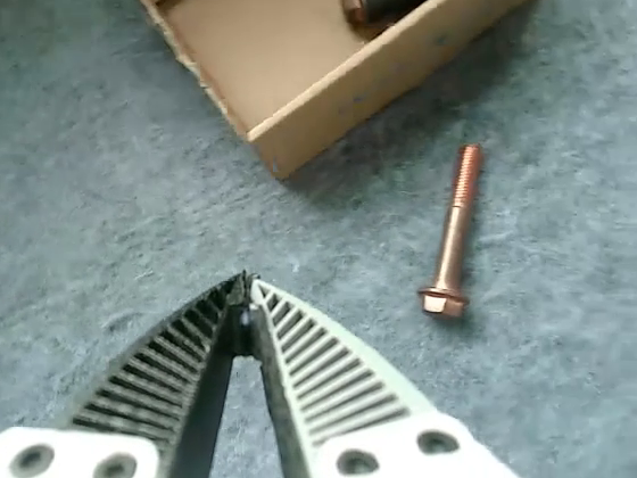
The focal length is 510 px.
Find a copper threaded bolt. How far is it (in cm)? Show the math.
Pixel: (444, 298)
Edges: (441, 315), (455, 173)
Size in the image = sqrt((455 - 441)^2 + (315 - 173)^2) = 143 px
True size: about 6.1 cm
Distance from the camera = focal length * true size / size in the image = 510 * 6.1 / 143 = 21.8 cm
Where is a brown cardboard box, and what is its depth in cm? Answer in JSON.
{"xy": [246, 9], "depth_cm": 27.7}
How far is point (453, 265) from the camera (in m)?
0.20
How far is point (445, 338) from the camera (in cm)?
20.9
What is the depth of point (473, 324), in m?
0.21
